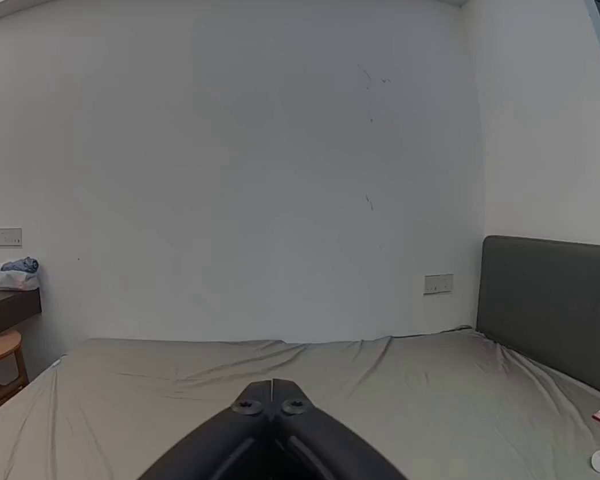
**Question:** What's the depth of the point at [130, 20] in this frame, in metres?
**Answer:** Roughly 1.256 m

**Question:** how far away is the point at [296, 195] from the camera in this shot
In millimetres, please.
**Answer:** Roughly 1436 mm

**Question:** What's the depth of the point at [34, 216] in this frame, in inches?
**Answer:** Roughly 48.9 in

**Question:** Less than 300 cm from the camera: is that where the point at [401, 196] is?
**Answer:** Yes

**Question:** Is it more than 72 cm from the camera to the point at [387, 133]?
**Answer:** Yes

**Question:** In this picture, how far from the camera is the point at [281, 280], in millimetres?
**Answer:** Roughly 1448 mm

